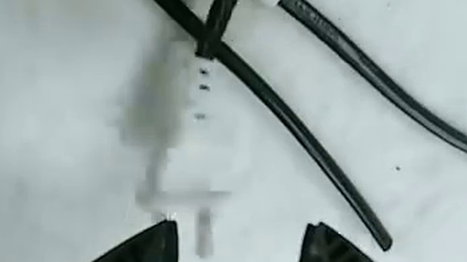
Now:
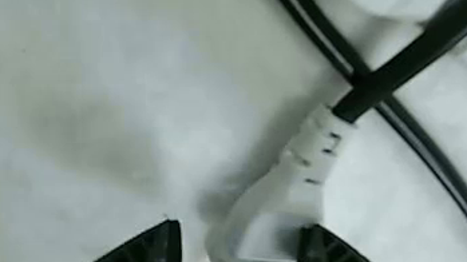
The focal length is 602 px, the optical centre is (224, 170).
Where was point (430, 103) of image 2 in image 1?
[248, 42]
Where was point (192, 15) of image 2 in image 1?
out of view
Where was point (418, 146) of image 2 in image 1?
[247, 75]
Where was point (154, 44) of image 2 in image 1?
[41, 10]
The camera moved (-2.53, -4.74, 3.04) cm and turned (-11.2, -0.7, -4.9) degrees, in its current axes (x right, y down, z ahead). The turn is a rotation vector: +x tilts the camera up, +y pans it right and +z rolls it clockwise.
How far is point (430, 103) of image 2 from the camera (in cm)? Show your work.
Match in image 1: (248, 42)
Lens distortion: small
With the camera's turn undone = (248, 42) rotated by (11.2, 0.7, 4.9) degrees = (274, -85)
Shift in y = -85 - 103 = -188 px
Pixels from centre = -85 - 170 = -255 px
Depth = (focal length * move down - pixels from centre * move ahead) / shift = (602 * (-4.74) - (-255) * 3.04) / (-188) = (-2853.48 - (-775.2)) / (-188) = -2078.28 / (-188) = 11.1 cm
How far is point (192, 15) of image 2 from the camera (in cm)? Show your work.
Match in image 1: out of view, so can't triangulate
Estimated depth ≈ 10.1 cm
